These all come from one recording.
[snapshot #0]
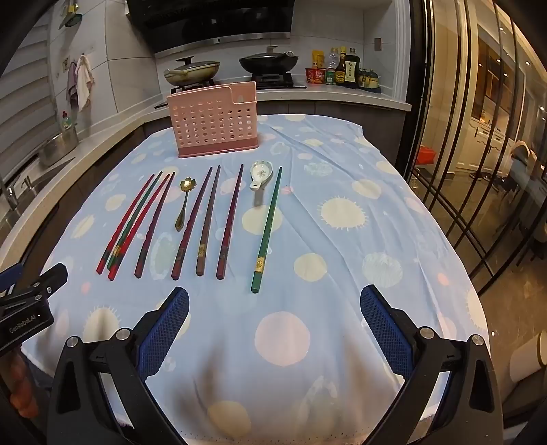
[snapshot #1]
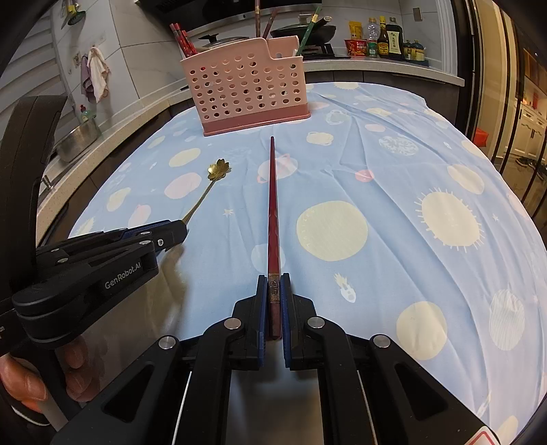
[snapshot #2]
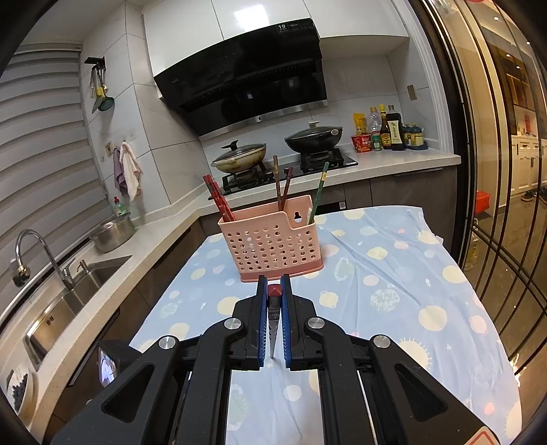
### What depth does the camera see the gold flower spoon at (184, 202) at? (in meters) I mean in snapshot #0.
0.300

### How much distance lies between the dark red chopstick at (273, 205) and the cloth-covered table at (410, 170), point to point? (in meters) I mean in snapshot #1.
0.143

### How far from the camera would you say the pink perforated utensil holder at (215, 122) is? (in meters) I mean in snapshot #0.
0.381

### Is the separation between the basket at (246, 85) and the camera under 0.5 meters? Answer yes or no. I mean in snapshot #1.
yes

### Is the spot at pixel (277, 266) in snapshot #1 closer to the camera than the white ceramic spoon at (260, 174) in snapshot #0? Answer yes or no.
yes

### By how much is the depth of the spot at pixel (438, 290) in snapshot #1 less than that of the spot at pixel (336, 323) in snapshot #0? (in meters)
0.069

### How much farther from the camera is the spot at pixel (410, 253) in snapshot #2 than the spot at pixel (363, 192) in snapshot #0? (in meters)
0.072

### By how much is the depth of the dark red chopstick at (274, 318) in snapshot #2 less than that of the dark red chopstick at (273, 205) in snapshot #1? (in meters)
0.054

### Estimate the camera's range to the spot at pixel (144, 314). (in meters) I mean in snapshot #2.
0.540

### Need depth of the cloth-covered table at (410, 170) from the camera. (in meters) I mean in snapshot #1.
0.176

